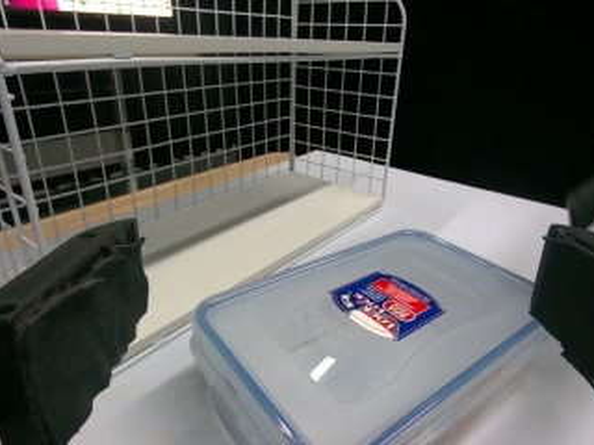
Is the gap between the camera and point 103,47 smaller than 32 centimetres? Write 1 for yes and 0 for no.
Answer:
1
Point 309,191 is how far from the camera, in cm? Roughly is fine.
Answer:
54 centimetres.
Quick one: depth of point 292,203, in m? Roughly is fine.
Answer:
0.50 metres.
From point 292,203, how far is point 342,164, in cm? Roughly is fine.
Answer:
22 centimetres.
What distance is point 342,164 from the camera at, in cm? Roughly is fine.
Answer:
69 centimetres.
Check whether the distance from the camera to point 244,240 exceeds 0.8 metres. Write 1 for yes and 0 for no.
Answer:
0
